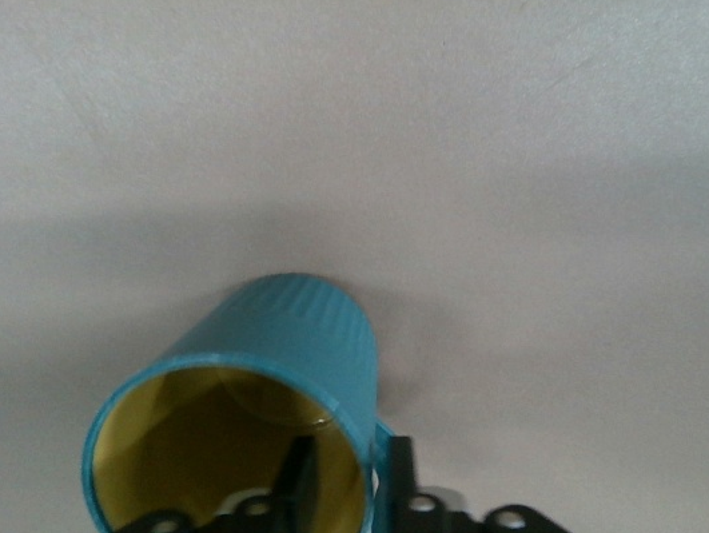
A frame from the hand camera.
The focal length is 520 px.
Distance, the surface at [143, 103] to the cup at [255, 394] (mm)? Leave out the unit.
130
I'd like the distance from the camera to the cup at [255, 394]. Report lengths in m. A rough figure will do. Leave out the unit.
0.23
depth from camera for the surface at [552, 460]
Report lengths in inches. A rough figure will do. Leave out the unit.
9
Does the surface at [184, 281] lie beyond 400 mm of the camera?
no
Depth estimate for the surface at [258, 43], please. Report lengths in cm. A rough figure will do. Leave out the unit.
21
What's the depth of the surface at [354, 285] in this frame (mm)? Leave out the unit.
227
